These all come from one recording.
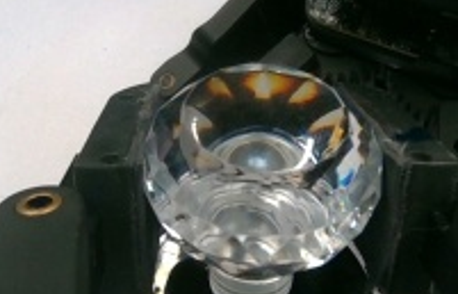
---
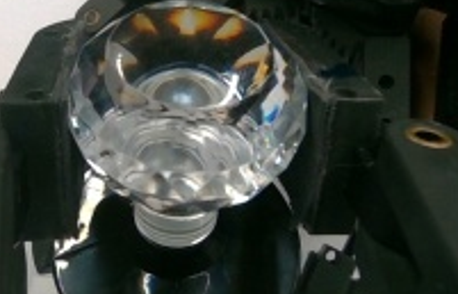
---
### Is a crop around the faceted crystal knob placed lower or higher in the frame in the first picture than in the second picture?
lower

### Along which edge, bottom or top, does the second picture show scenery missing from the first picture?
bottom

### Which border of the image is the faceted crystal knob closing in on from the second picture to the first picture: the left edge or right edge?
right edge

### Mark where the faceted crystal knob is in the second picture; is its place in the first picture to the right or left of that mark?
right

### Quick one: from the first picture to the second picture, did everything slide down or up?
up

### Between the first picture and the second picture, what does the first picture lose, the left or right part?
right

